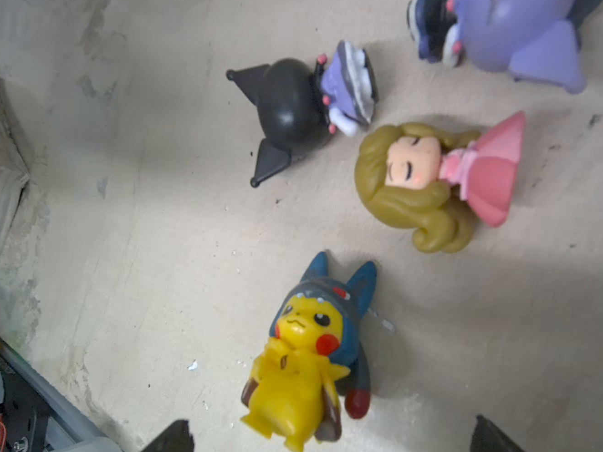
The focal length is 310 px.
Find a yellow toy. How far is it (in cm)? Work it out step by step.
Pixel: (314, 348)
Opposite edges: (285, 441), (368, 262)
Size in the image = √((368 - 285)² + (441 - 262)²) = 197 px
True size ≈ 7.3 cm
Distance = focal length · true size / size in the image = 310 · 7.3 / 197 = 11.5 cm
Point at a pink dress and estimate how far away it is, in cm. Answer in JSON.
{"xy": [480, 166], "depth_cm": 8.9}
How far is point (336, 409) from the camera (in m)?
0.106
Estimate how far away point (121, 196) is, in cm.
23.9
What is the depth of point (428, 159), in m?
0.098
